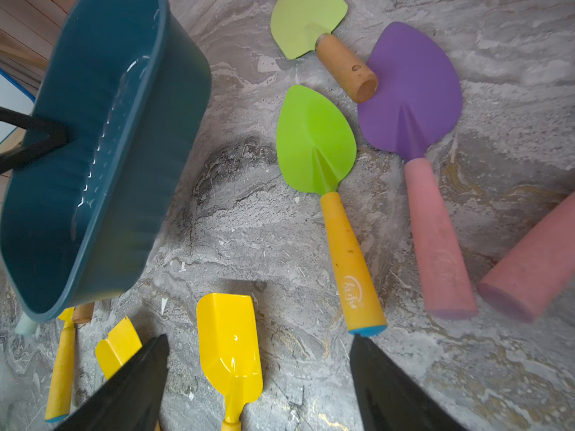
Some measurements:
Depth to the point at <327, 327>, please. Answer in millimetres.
209 mm, roughly.
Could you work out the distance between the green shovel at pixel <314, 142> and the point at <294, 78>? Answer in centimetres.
Just about 8.5 cm.
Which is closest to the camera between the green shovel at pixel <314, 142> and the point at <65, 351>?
That would be the green shovel at pixel <314, 142>.
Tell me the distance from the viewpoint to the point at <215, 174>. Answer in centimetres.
About 28.4 cm from the camera.
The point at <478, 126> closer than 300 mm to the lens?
yes
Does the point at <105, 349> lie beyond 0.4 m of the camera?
no
